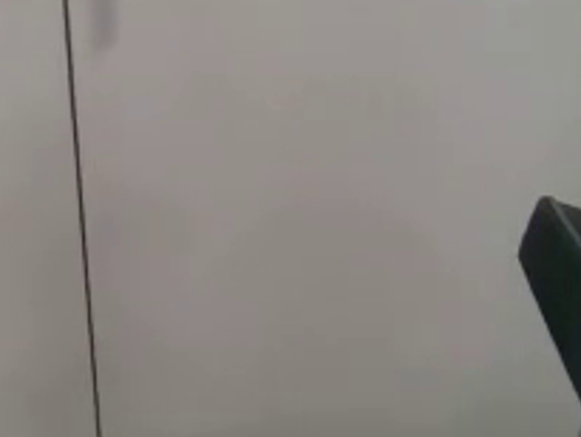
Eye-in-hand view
Question: Point column 338, row 180: more than 1000 mm from the lens or not? Answer yes or no.
Answer: No

Question: Give me the range from the camera to point column 109, row 7. Give it in mm. Leave out the unit.
Answer: 530

Question: Estimate how far point column 466, row 313 lies from point column 171, row 217 in the physical scene. Give it in mm. Leave out the unit.
Answer: 242

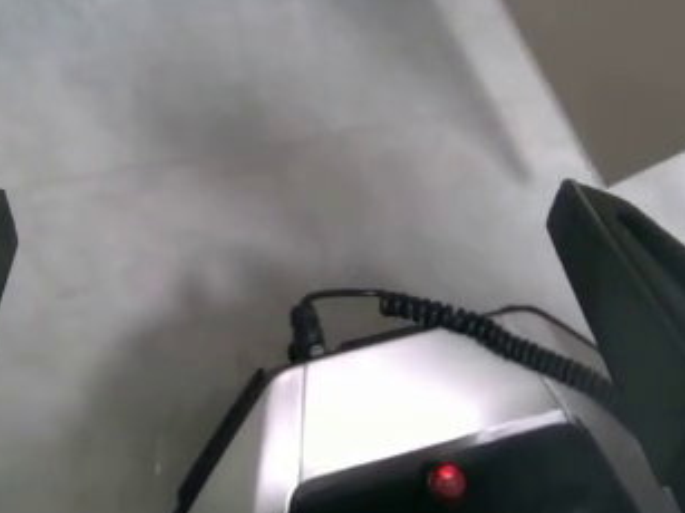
Question: Point column 166, row 317: more than 1500 mm from the lens or not? Answer yes or no.
Answer: No

Question: Give me the range from the camera to point column 3, row 105. Give it in mm. Leave out the unit.
Answer: 799

Question: Estimate how far point column 391, row 81 lies from point column 529, row 112 in the physical scene. Give it in mm. Leave out the unit.
Answer: 186

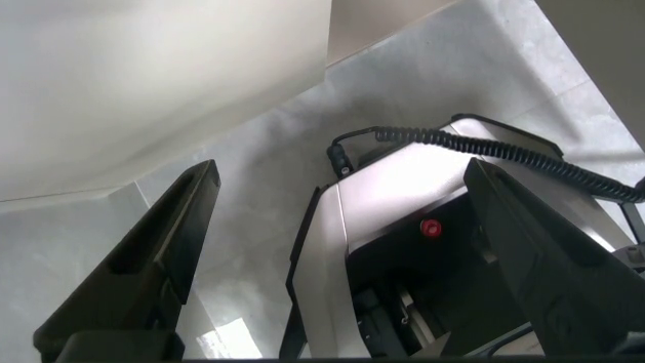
Question: Point column 300, row 312: more than 300 mm from the lens or not? Answer yes or no.
Answer: Yes

Question: Give me the range from the camera to point column 228, row 258. Give it in mm. Leave out the unit.
Answer: 683

Question: Estimate how far point column 559, row 106 lies from point column 300, row 312 in the physical scene. Give it in mm. Leave out the unit.
Answer: 656

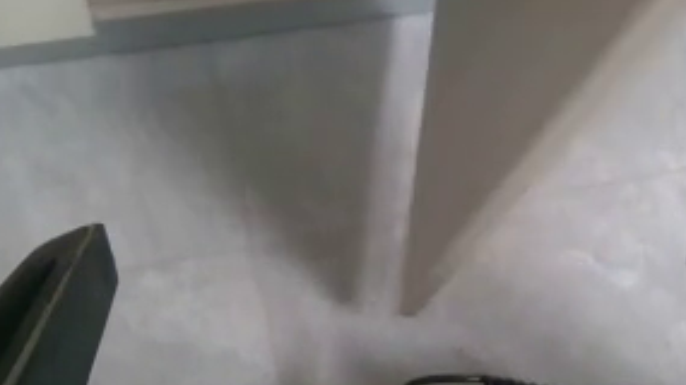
Question: Point column 280, row 265: more than 500 mm from the lens or not? Answer yes or no.
Answer: Yes

Question: Give me the range from the camera to point column 8, row 90. Give it in mm. Leave out the unit.
Answer: 931

Question: Estimate how far point column 328, row 13 lies from point column 547, row 326 in the physical scene. Give it in mm. Leave out the unit.
Answer: 468

